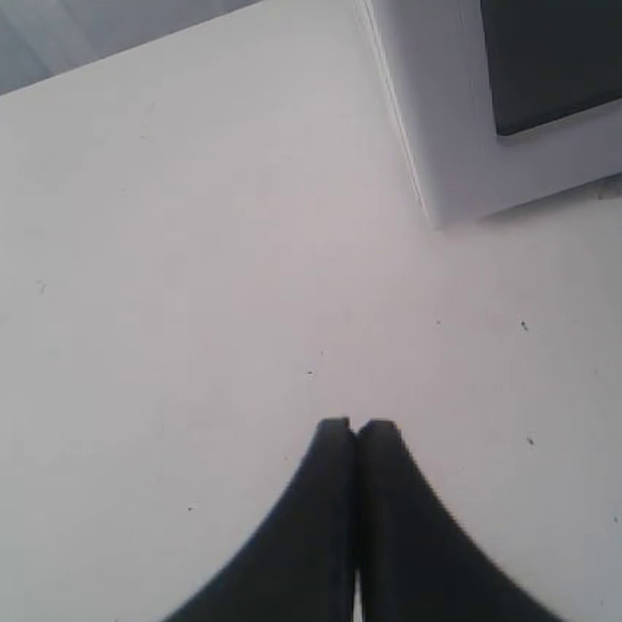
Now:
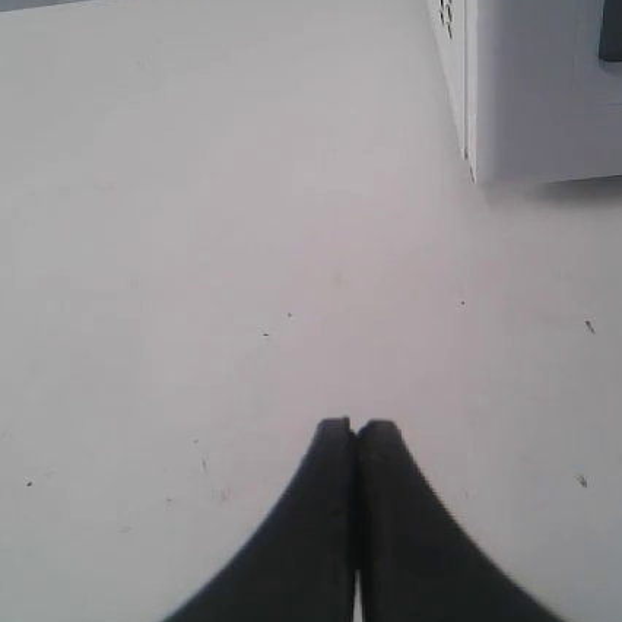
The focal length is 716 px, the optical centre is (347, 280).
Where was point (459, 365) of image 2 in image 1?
[442, 373]
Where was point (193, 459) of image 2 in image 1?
[286, 472]
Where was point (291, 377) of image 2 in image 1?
[334, 402]
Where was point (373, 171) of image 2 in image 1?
[354, 215]
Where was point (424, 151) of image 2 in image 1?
[388, 189]
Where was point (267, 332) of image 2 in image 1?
[310, 370]
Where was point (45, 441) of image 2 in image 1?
[189, 478]
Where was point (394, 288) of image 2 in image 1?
[389, 318]
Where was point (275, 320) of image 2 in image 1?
[313, 360]
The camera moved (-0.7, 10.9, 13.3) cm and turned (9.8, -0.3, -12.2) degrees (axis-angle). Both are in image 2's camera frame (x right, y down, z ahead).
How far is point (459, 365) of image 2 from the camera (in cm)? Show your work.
In image 1: (442, 373)
Lens distortion: small
With the camera's turn undone = (442, 373) rotated by (-9.8, 0.3, 12.2) degrees = (414, 520)
Disparity in y = 520 − 365 = 155 px
Pixels from centre = 520 − 280 = 240 px
Depth = (focal length × move down − pixels from centre × move ahead) / disparity = (716 × 10.9 − 240 × 13.3) / 155 = (7804.4 − 3192) / 155 = 4612.4 / 155 = 29.8 cm
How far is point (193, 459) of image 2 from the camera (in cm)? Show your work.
In image 1: (286, 472)
Lens distortion: small
With the camera's turn undone = (286, 472) rotated by (-9.8, 0.3, 12.2) degrees = (231, 591)
Disparity in y = 591 − 459 = 132 px
Pixels from centre = 591 − 280 = 311 px
Depth = (focal length × move down − pixels from centre × move ahead) / disparity = (716 × 10.9 − 311 × 13.3) / 132 = (7804.4 − 4136.3) / 132 = 3668.1 / 132 = 27.8 cm
